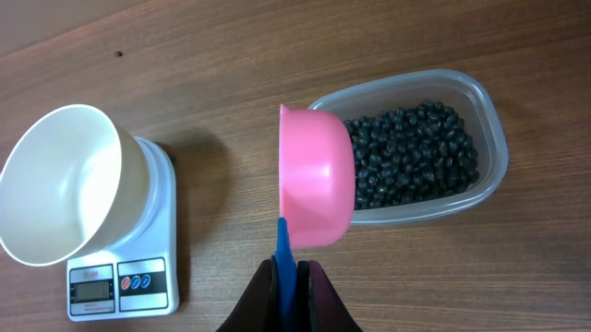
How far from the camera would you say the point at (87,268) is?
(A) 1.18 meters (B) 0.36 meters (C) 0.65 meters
B
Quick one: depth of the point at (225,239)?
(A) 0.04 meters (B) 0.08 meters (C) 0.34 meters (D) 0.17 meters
C
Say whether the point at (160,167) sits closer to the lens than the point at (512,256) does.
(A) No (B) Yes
A
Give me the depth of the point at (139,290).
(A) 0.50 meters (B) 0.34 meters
B
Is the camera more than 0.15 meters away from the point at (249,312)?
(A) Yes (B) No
B
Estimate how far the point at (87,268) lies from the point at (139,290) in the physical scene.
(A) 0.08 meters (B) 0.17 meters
A
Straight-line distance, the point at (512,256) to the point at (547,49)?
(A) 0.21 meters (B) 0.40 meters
A
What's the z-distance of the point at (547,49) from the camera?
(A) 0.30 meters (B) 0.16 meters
A
